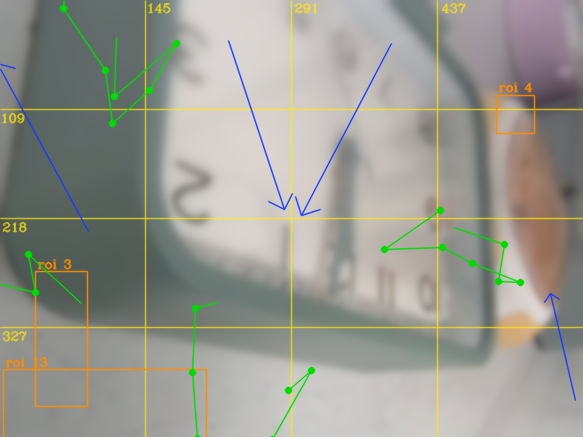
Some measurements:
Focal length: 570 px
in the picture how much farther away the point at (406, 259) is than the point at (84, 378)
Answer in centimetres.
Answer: 4.1
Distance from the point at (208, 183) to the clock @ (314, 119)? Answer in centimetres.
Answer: 4.2
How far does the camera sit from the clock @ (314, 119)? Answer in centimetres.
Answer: 13.7
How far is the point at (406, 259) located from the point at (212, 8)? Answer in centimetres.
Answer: 8.0
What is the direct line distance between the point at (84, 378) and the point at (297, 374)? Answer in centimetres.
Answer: 7.2
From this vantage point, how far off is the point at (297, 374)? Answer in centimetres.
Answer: 16.9
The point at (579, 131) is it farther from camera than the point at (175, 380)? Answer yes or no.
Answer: Yes.
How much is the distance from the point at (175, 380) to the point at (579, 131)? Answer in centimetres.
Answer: 32.8
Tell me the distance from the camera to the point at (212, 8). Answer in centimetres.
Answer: 11.2
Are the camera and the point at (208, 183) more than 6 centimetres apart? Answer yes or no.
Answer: Yes.
